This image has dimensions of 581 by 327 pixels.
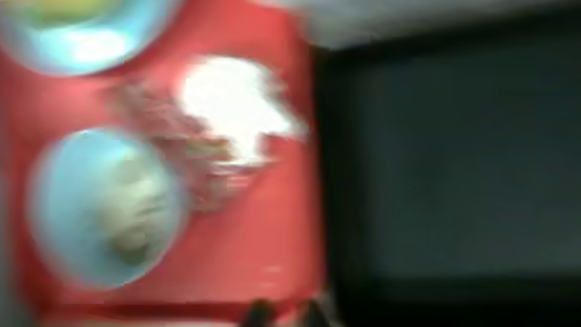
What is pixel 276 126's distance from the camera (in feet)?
1.009

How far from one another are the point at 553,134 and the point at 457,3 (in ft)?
0.333

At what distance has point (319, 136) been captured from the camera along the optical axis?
0.302 metres

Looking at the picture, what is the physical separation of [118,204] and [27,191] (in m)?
0.117

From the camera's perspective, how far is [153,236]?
13.02 inches

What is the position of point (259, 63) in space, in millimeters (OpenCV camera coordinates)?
(-23, -75, 313)

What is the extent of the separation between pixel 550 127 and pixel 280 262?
0.204 m

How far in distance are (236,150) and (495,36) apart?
0.637ft

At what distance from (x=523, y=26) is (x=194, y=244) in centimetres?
28.2

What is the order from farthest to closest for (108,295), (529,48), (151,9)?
(108,295)
(151,9)
(529,48)

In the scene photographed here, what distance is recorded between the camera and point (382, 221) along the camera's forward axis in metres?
0.291

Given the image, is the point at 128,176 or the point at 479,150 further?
the point at 128,176

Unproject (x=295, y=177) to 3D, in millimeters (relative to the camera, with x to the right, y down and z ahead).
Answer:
(4, 10, 309)

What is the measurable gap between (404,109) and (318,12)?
86mm

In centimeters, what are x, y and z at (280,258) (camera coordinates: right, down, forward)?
(-0.8, 7.2, 31.6)

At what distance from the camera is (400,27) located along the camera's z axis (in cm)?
28.3

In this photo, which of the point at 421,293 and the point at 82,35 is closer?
the point at 421,293

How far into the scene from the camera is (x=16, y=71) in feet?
1.251

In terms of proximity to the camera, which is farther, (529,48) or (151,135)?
(151,135)

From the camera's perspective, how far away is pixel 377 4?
25.2cm

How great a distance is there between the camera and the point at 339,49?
0.295 meters

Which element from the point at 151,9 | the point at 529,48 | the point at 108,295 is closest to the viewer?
the point at 529,48

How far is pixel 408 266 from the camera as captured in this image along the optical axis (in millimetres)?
287
